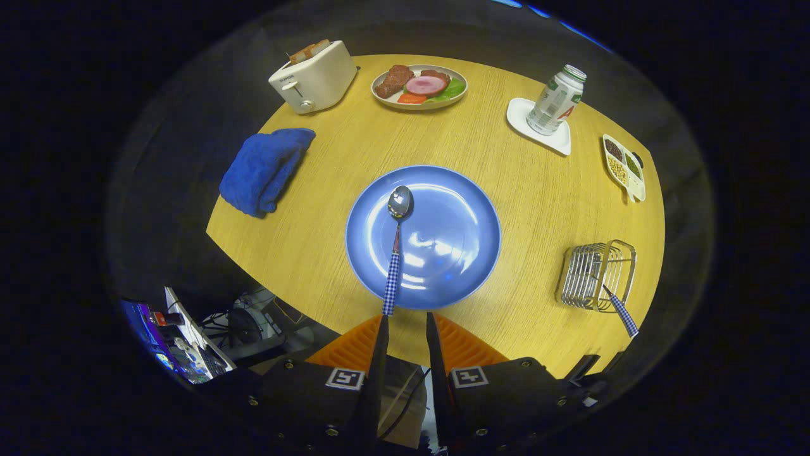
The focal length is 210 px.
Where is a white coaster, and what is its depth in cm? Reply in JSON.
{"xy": [558, 140], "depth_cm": 28.5}
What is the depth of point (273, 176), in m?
0.288
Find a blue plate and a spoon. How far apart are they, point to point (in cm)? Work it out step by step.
Blue plate: at (451, 228), depth ≈ 28.2 cm
Spoon: at (400, 201), depth ≈ 28.4 cm
Offset in the image plane ≈ 8.2 cm
Depth offset = 28.4 - 28.2 = 0.2 cm
Total distance = √(offset in the image plane² + depth offset²) = √(8.2² + 0.2²) = 8.2 cm
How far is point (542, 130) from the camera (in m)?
0.284
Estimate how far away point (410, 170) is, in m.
0.284
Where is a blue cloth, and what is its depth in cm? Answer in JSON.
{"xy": [268, 157], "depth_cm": 27.2}
